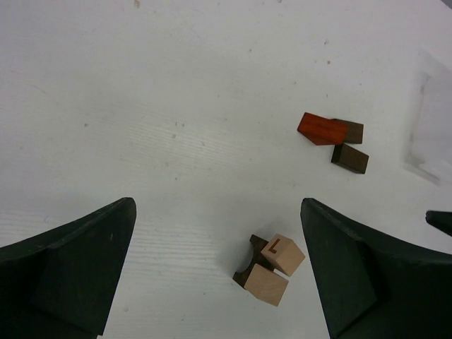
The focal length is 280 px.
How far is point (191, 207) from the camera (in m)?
0.309
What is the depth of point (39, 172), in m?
0.244
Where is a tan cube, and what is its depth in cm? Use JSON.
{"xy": [281, 251], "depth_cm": 29.9}
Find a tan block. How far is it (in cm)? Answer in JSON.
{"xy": [264, 284], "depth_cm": 29.0}
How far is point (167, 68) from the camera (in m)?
0.292
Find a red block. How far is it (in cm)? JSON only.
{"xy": [323, 131], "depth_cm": 35.9}
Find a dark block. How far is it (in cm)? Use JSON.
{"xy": [349, 158], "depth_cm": 39.8}
